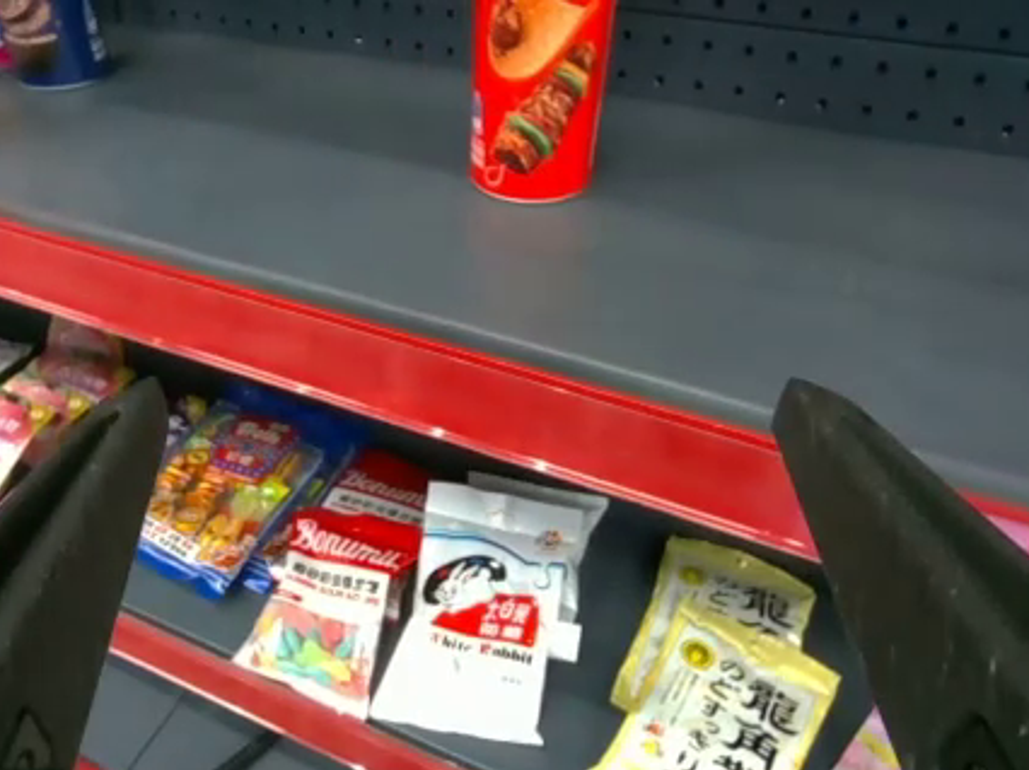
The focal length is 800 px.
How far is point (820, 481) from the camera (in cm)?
11.6
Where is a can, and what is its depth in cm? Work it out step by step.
Location: (539, 37)
Edges: (475, 99), (600, 102)
Span in the image = sqrt((600 - 475)^2 + (102 - 99)^2) = 125 px
Real span ≈ 6.1 cm
Depth = focal length * real span / span in the image = 800 * 6.1 / 125 = 39.0 cm
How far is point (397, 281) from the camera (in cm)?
36.1
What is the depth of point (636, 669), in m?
0.670
